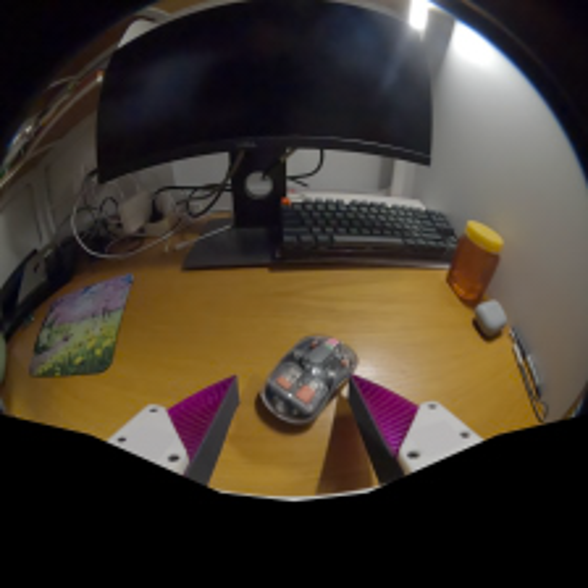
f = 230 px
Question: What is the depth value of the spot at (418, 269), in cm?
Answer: ~36 centimetres

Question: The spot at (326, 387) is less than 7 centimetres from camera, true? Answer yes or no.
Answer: no

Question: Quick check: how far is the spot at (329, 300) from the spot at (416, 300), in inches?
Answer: ~5 inches

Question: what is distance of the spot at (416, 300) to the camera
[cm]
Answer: ~30 centimetres

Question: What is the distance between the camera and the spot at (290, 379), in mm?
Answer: ~169 millimetres

